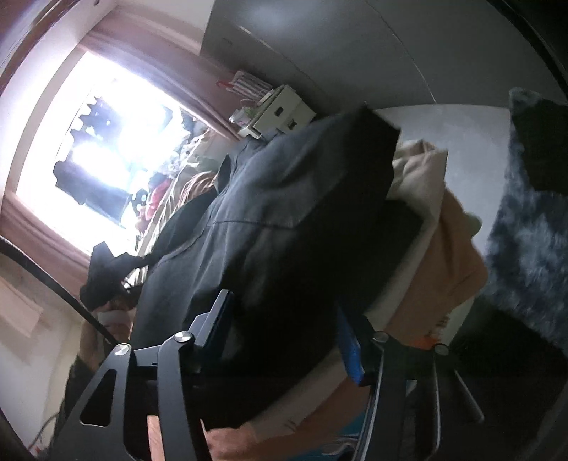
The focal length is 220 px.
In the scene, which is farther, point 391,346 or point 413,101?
point 413,101

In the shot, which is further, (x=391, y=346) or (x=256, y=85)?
(x=256, y=85)

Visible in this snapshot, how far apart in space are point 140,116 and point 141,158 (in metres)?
0.427

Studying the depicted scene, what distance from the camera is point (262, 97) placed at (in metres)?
1.538

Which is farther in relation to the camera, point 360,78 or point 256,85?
point 256,85

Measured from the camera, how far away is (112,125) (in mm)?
1497

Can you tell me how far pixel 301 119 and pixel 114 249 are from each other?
1.946 meters

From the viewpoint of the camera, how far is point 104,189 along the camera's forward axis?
1662 millimetres

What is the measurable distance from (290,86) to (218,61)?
2.246ft

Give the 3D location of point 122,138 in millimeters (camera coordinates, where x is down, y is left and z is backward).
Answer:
(-1004, 1543, -1608)

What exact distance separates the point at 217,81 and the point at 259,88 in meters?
0.360

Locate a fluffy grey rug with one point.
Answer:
(525, 220)

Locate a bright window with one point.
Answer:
(106,149)

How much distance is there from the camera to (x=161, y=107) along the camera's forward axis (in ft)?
5.370

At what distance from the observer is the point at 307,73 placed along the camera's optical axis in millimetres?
1239

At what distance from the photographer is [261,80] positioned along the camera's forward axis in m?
1.492

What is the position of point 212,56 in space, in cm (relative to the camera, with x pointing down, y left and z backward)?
(-158.7, 59.9, -137.3)

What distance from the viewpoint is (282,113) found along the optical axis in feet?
4.730

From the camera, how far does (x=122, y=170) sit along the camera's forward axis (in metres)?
1.761
